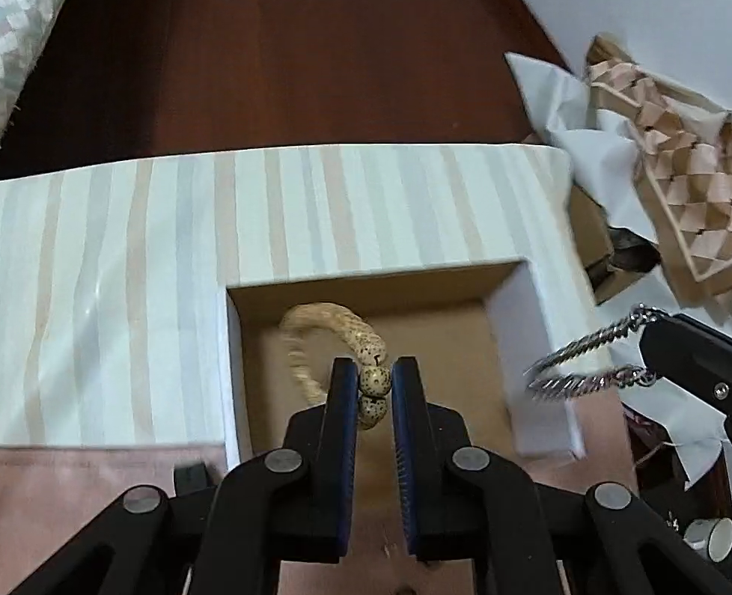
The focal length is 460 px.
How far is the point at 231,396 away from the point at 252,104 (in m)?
0.82

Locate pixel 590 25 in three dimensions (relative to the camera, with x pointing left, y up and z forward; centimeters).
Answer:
(-52.7, 62.0, 83.9)

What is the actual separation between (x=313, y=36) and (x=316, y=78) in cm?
15.0

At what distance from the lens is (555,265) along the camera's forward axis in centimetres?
33.9

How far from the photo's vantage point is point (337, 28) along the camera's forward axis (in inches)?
39.02

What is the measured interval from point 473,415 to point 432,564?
0.338 feet

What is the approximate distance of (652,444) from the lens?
0.66 meters

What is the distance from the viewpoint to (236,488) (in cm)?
7.3

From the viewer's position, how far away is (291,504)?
0.08m

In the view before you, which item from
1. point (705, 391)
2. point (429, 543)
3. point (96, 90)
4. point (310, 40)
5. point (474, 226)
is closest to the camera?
point (429, 543)

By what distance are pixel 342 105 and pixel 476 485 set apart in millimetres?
945

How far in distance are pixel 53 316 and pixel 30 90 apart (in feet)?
3.05

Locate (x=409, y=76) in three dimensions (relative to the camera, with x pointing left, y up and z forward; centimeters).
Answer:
(-10.1, 50.7, 97.0)

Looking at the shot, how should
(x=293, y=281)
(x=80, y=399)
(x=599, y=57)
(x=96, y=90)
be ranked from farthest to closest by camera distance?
(x=96, y=90)
(x=599, y=57)
(x=80, y=399)
(x=293, y=281)

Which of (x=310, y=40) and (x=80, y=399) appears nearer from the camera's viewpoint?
(x=80, y=399)

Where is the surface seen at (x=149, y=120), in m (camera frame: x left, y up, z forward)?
(0.453, 0.357, 0.824)

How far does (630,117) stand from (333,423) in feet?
2.77

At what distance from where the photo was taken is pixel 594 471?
0.948ft

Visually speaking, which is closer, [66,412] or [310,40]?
[66,412]

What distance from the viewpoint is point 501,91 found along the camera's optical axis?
1.01 metres

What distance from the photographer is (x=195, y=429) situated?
26.1 centimetres

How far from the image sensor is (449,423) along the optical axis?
0.10m

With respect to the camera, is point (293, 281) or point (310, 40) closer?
point (293, 281)
